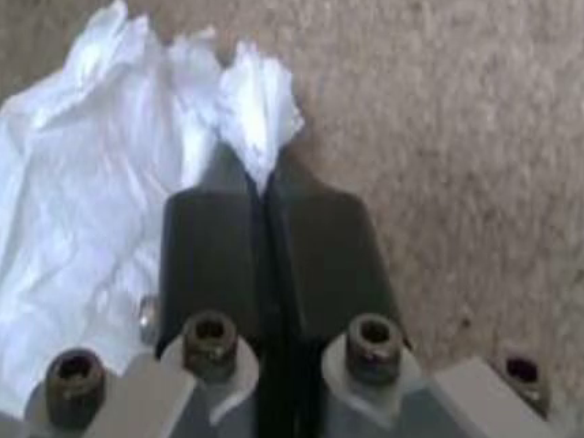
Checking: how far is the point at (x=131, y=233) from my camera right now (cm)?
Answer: 12.7 cm
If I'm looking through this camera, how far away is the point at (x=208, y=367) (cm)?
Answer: 9.2 cm
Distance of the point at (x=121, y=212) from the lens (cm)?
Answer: 12.7 cm
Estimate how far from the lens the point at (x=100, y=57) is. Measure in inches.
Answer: 5.3 in
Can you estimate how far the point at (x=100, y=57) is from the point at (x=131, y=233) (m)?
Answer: 0.031 m
